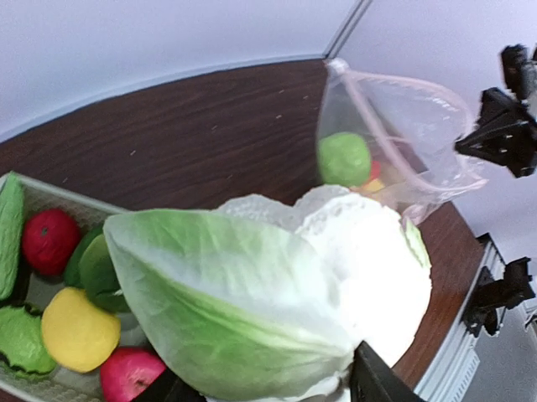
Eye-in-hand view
Question: For the part of the pale green basket located at (65, 385) to be kept by the crop, which half of the frame should be trimmed off, right or left?
Answer: right

Question: Which side of the gripper, right or left, faces away from the round green toy fruit located at (97, 272) in the camera image?
Answer: right

